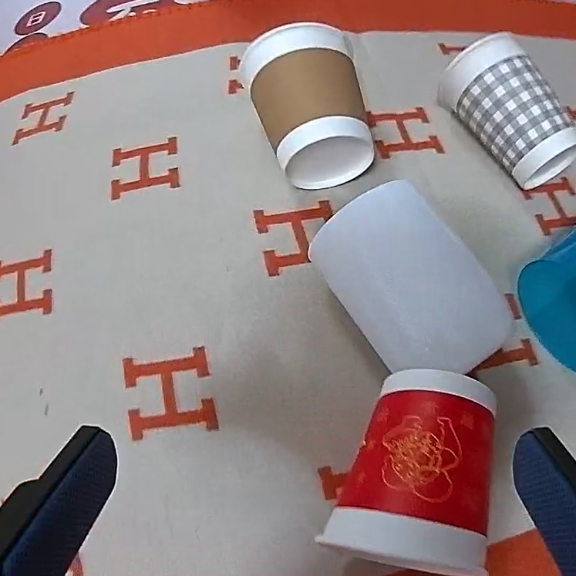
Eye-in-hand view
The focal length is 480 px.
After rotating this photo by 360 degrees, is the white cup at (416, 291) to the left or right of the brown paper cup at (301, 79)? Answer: right
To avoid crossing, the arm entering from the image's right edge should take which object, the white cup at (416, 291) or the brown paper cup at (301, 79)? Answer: the white cup
